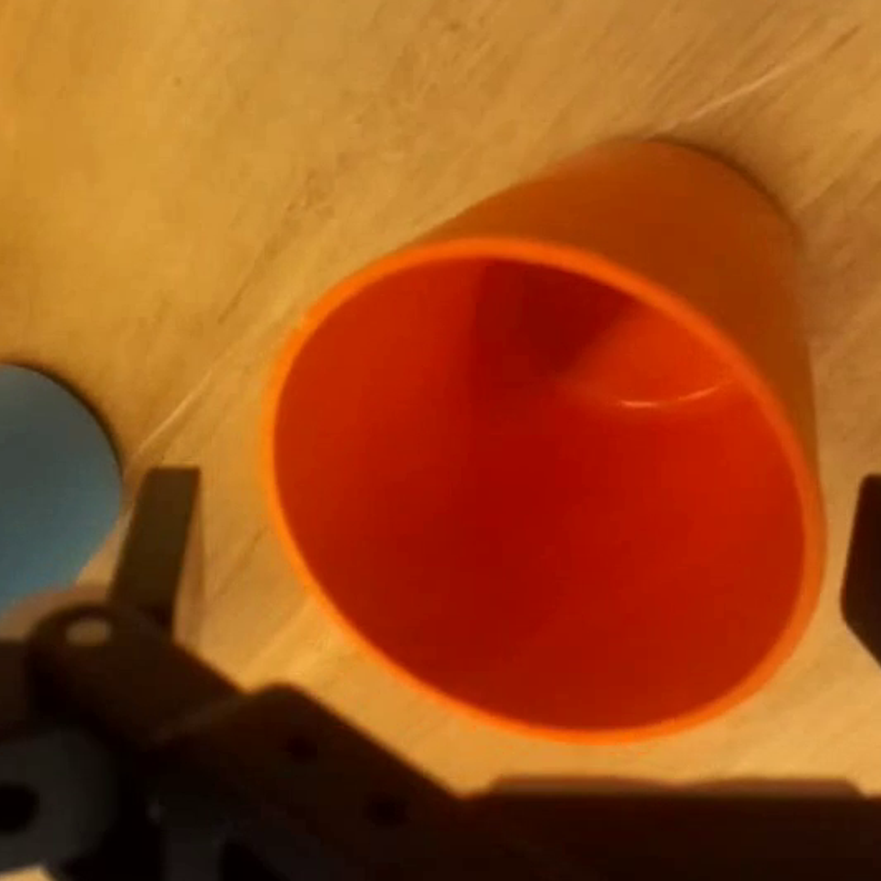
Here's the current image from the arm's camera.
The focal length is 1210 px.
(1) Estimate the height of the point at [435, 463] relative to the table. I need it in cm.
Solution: 4.5 centimetres
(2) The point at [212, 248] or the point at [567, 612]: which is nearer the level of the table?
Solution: the point at [212, 248]
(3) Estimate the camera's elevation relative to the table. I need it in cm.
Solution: 21.6 centimetres
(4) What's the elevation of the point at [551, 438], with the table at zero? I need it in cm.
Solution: 1.8 centimetres
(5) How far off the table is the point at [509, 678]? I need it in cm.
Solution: 7.8 centimetres
